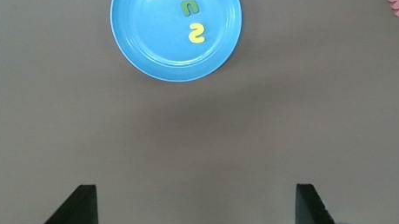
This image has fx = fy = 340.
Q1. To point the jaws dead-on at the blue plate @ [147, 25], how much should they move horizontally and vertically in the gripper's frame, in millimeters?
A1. left by 102 mm and up by 90 mm

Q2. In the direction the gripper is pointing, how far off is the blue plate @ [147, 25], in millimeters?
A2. 371 mm

